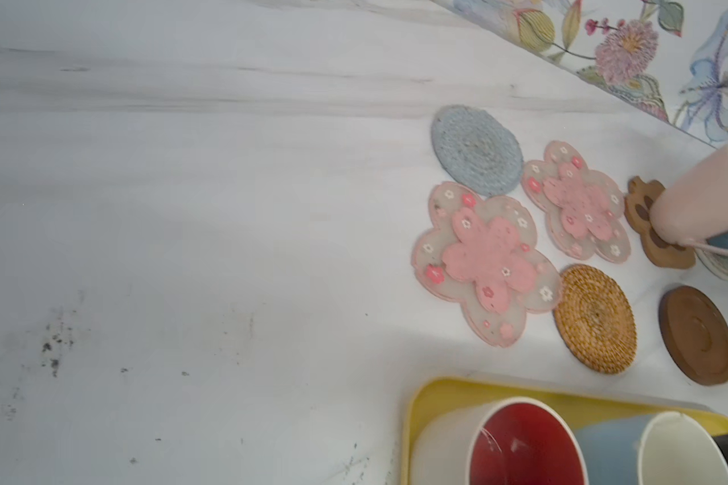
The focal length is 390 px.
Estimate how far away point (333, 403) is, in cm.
26.5
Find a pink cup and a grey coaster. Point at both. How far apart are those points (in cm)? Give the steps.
Pink cup: pixel (717, 200), depth ≈ 40.2 cm
Grey coaster: pixel (478, 149), depth ≈ 40.3 cm
Difference in the image plane ≈ 25.6 cm
Depth difference = 40.3 - 40.2 = 0.1 cm
Total distance = √(difference in the image plane² + depth difference²) = √(25.6² + 0.1²) = 25.6 cm
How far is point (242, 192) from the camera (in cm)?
29.0
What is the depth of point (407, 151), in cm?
36.9
